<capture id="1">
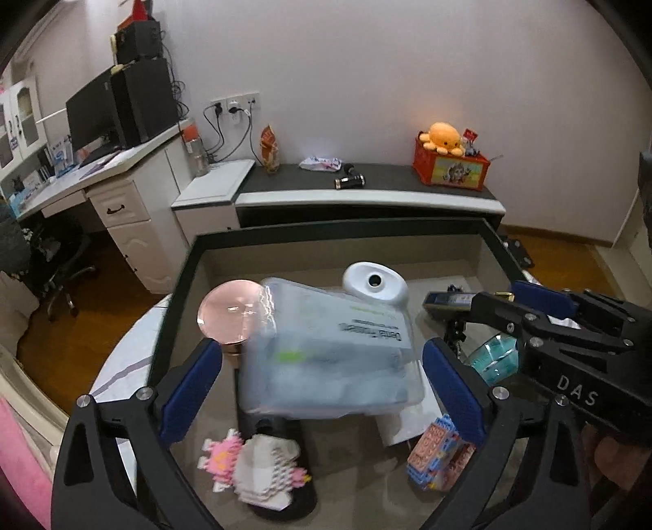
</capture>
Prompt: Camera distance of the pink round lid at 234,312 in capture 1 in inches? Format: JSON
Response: {"value_in": 5.4}

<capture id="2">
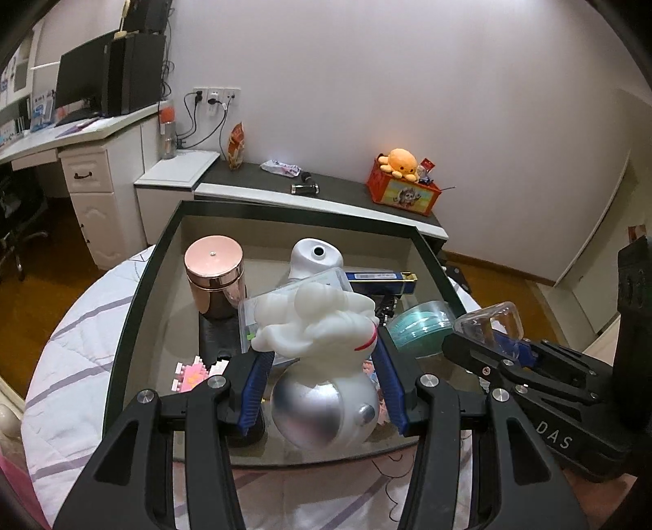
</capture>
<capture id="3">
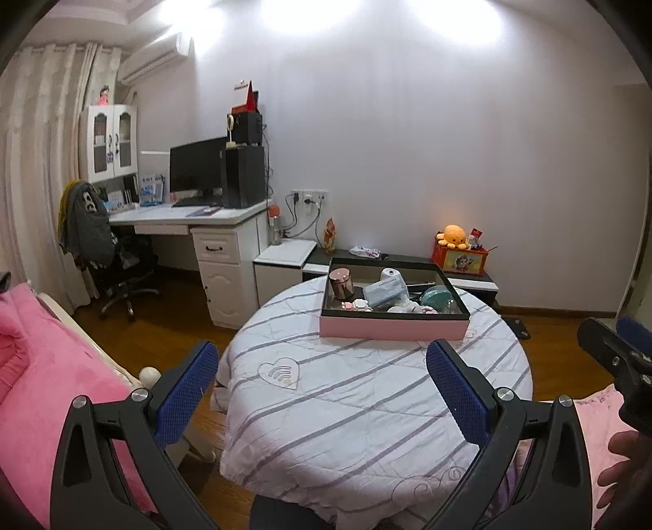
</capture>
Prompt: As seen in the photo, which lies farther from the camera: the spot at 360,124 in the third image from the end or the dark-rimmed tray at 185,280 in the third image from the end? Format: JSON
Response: {"value": "spot at 360,124 in the third image from the end"}

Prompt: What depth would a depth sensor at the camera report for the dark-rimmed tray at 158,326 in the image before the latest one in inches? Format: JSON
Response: {"value_in": 6.9}

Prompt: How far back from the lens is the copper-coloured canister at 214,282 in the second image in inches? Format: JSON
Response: {"value_in": 6.4}

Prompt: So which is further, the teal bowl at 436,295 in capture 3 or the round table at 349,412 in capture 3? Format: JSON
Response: {"value": "teal bowl"}

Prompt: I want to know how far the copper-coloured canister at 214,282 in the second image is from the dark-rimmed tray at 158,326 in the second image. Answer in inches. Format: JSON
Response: {"value_in": 3.0}

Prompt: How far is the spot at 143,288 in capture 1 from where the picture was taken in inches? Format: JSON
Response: {"value_in": 46.2}

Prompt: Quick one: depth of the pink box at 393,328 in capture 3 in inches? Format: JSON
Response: {"value_in": 16.7}

